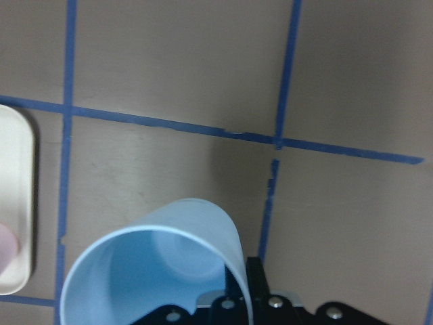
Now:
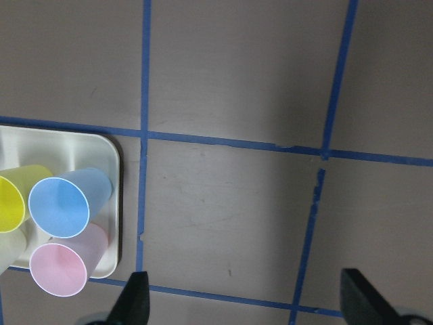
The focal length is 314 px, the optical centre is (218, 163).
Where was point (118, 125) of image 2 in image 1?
[35, 98]
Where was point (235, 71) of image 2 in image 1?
[181, 41]
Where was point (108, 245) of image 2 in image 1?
[17, 251]
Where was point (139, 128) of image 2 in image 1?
[61, 102]
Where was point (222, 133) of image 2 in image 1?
[165, 113]
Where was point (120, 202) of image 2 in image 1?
[35, 196]
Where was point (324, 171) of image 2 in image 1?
[278, 162]
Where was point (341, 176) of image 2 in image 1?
[296, 167]
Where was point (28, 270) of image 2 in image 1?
out of view
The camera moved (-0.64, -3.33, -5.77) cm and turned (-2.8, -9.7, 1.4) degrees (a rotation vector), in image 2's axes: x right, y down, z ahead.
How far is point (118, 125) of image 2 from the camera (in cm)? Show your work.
Match in image 1: (35, 98)
Lens distortion: small
Corrected for the turn = (35, 98) rotated by (2.8, 9.7, -1.4) degrees = (97, 91)
Disparity in y = 91 - 125 = -34 px
Pixels from centre = 91 - 163 = -72 px
Depth = (focal length * move down - pixels from centre * move ahead) / disparity = (314 * (-3.33) - (-72) * (-5.77)) / (-34) = (-1045.62 - 415.44) / (-34) = -1461.06 / (-34) = 43.0 cm
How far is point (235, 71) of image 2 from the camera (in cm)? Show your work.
Match in image 1: (181, 41)
Lens distortion: small
Corrected for the turn = (181, 41) rotated by (2.8, 9.7, -1.4) degrees = (231, 24)
Disparity in y = 24 - 71 = -47 px
Pixels from centre = 24 - 163 = -139 px
Depth = (focal length * move down - pixels from centre * move ahead) / disparity = (314 * (-3.33) - (-139) * (-5.77)) / (-47) = (-1045.62 - 802.03) / (-47) = -1847.65 / (-47) = 39.3 cm
